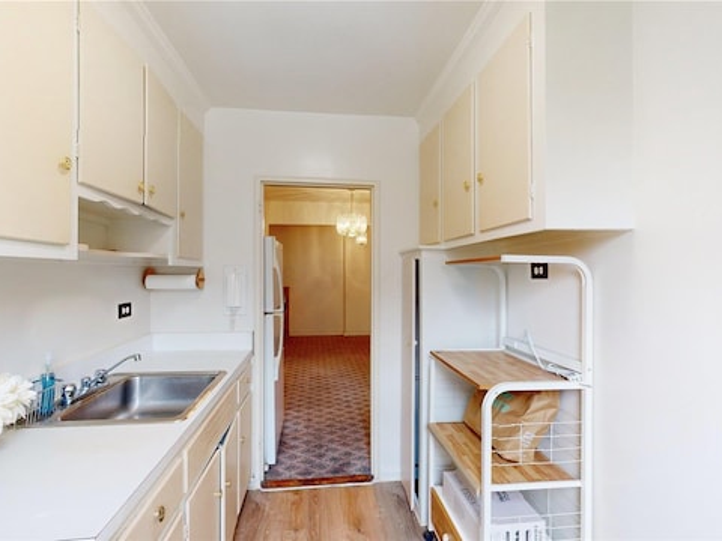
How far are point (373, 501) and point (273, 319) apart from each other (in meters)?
1.32

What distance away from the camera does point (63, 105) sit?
41.0 inches

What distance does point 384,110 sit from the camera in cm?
249

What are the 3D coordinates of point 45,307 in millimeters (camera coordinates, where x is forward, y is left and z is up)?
(1419, 1221, -142)

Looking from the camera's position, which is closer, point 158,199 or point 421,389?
point 158,199

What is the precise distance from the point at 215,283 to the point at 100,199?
127 cm

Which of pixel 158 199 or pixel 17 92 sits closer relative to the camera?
pixel 17 92

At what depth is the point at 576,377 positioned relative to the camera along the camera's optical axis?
4.46 feet

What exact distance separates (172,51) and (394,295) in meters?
1.87

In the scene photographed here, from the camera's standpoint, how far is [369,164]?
2.60 m

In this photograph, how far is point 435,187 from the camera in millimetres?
2185

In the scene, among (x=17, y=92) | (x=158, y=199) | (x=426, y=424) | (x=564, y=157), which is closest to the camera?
(x=17, y=92)

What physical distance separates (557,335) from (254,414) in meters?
1.89

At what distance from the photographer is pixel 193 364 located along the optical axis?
6.63 feet

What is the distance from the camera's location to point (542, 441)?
5.15 feet

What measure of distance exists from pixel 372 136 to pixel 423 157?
403 millimetres

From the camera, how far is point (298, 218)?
6.46m

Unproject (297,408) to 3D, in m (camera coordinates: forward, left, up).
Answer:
(3.77, 0.65, -1.40)

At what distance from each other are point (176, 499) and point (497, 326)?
165cm

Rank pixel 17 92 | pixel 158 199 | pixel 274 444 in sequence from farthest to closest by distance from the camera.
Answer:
pixel 274 444 → pixel 158 199 → pixel 17 92

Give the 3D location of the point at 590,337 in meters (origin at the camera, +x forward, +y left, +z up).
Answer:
(1.32, -0.81, -0.23)

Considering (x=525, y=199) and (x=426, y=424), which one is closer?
(x=525, y=199)

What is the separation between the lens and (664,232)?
3.48 ft
